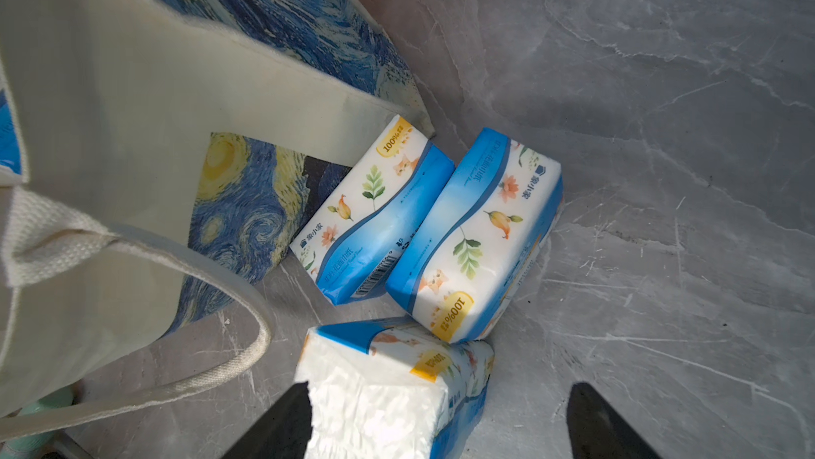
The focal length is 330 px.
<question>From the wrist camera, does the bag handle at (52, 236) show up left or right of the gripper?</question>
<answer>Left</answer>
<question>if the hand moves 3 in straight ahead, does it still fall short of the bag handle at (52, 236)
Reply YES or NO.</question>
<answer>NO</answer>
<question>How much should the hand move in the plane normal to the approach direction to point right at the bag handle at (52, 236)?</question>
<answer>Left 5.3 in, up 1.2 in</answer>
